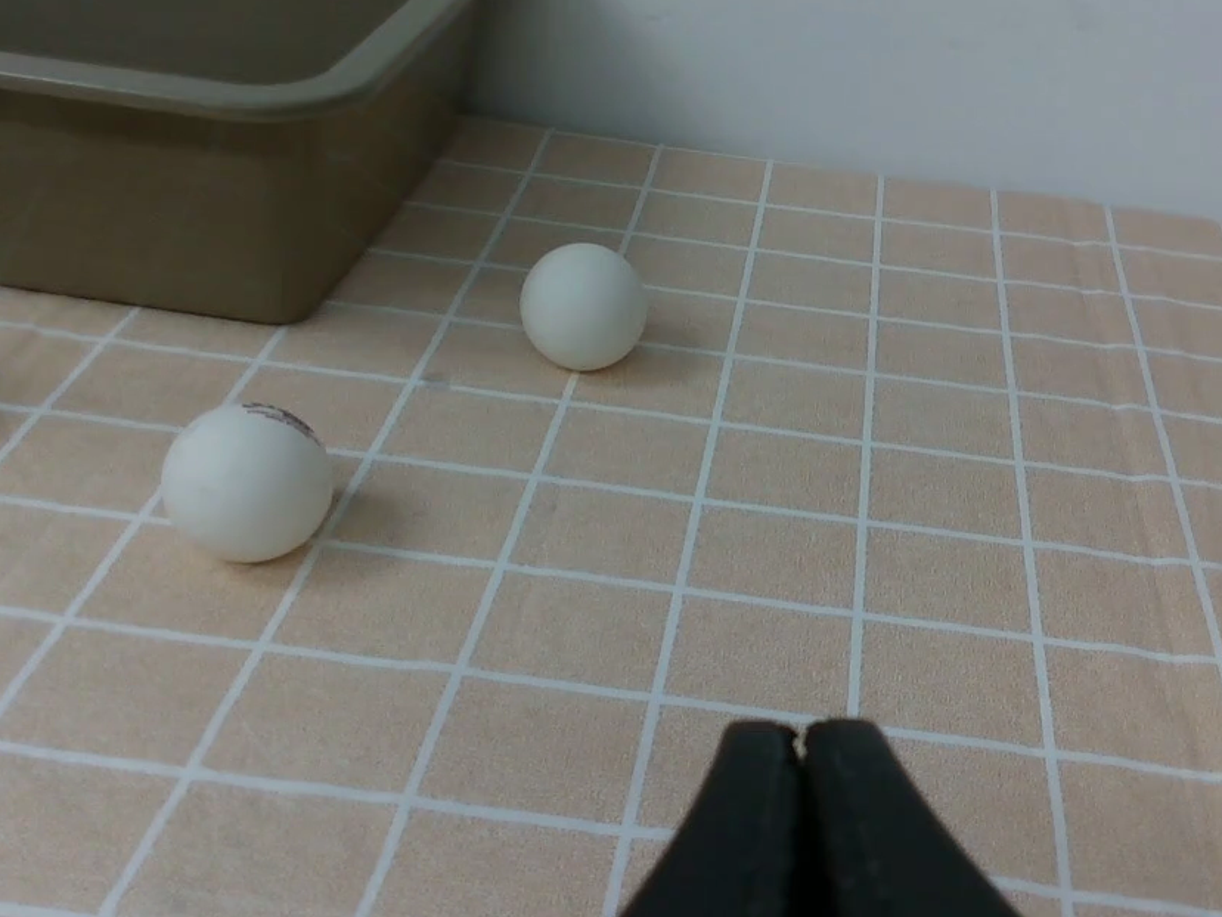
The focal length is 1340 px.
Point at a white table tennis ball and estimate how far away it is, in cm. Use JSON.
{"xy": [586, 299], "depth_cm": 41.5}
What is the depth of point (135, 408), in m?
0.396
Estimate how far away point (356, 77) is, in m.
0.377
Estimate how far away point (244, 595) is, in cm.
33.8
